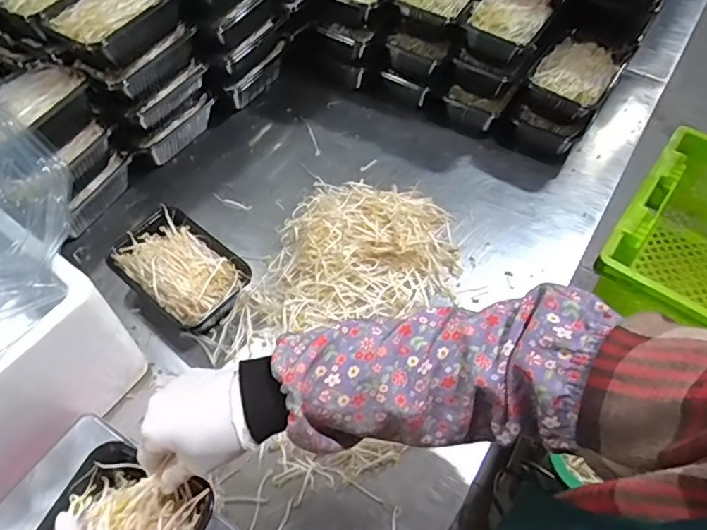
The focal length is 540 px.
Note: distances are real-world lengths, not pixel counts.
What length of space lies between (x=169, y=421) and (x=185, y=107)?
62.4 cm

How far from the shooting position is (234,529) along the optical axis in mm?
501

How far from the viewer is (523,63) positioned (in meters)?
0.845

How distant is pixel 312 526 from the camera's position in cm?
59.8

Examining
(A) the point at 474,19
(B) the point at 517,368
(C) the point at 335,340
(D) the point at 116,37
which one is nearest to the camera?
(B) the point at 517,368

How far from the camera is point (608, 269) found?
89.2 cm

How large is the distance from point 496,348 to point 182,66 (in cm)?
69.2

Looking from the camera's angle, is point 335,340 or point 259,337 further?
point 259,337

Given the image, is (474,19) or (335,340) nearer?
(335,340)

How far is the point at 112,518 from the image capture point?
1.413 ft

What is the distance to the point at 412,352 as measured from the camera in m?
0.400

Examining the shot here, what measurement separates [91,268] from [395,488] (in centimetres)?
52.2

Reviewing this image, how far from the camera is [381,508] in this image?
24.02 inches

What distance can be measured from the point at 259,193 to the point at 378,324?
515 mm

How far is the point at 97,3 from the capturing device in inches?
28.08

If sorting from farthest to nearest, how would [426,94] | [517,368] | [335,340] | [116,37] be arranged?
[426,94] → [116,37] → [335,340] → [517,368]

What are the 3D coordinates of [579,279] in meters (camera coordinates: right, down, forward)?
(0.731, 0.047, 1.764)

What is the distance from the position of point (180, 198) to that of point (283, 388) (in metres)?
0.564

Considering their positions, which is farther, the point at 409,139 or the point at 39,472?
the point at 409,139

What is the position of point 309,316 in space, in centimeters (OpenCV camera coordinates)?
(-6.0, 7.0, 73.5)

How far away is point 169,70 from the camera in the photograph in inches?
32.09

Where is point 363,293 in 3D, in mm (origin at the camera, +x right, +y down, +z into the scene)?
(13, 40, 754)

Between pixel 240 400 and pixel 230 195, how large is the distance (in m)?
0.529
